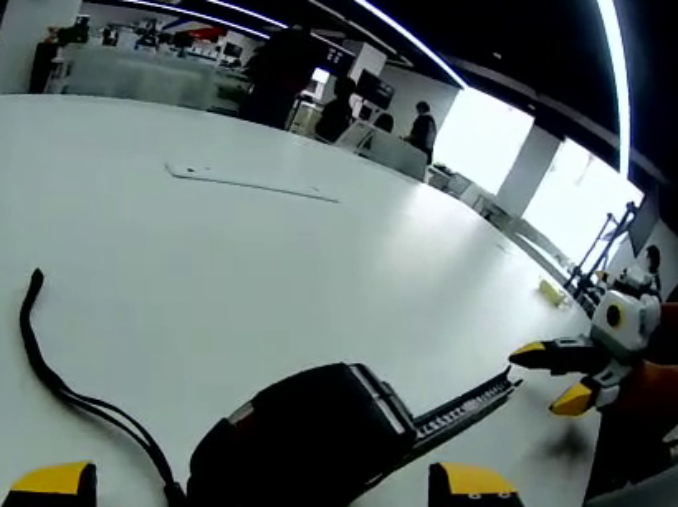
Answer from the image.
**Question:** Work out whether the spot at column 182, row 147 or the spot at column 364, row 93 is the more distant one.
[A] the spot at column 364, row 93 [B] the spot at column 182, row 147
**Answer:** A

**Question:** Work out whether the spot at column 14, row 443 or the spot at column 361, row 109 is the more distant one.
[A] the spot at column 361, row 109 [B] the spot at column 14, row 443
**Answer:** A

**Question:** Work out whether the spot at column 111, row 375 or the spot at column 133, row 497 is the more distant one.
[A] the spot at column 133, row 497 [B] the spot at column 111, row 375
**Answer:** B

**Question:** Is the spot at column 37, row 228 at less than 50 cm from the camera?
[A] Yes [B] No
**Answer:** A

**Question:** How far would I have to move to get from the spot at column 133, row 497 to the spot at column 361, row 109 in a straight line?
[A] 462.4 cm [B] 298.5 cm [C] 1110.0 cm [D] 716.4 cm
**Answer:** A

